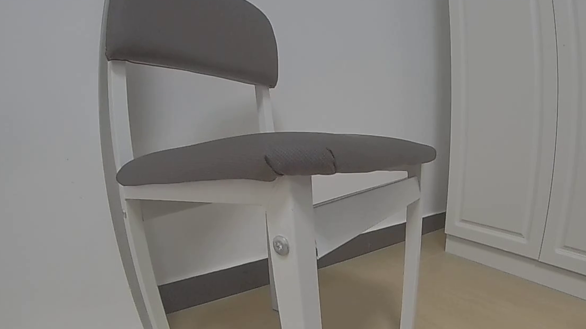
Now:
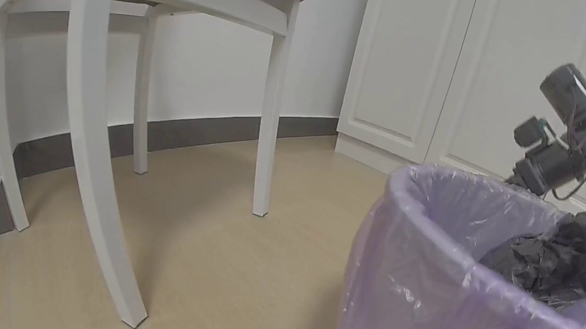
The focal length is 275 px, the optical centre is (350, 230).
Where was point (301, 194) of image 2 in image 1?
[433, 317]
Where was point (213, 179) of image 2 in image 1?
[349, 312]
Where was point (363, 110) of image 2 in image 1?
[469, 212]
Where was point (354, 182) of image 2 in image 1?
[476, 290]
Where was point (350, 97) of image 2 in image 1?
[453, 199]
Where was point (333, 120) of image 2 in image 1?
[437, 219]
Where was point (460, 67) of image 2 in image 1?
[559, 157]
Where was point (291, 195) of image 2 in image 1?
[425, 321]
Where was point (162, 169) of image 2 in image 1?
hidden
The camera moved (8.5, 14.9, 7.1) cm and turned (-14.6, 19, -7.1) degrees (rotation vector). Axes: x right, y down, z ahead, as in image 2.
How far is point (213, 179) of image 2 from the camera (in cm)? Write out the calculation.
Same point in image 1: (349, 312)
Lens distortion: too large to triangulate
Depth: about 65.2 cm
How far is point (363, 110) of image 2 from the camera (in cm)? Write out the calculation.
Same point in image 1: (469, 212)
Lens distortion: too large to triangulate
Depth: about 97.4 cm
